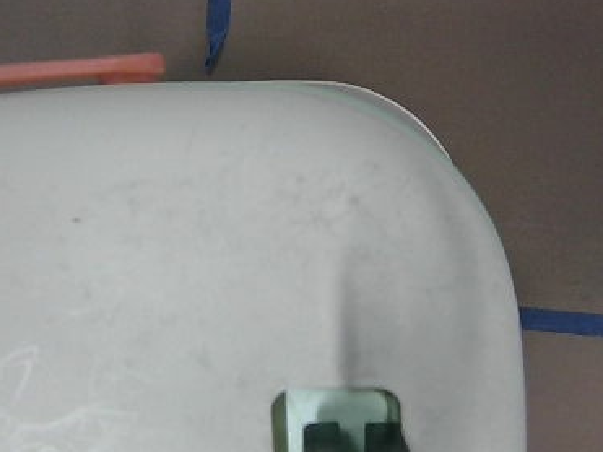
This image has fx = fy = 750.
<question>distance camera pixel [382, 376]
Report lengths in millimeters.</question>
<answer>151 millimeters</answer>
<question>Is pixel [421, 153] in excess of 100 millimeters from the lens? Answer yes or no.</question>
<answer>Yes</answer>
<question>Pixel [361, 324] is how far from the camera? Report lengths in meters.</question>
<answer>0.149 meters</answer>
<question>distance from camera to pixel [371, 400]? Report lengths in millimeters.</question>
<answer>152 millimeters</answer>
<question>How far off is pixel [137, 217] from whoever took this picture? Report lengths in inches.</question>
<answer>6.0 inches</answer>
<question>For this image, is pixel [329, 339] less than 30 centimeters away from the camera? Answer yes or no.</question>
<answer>Yes</answer>
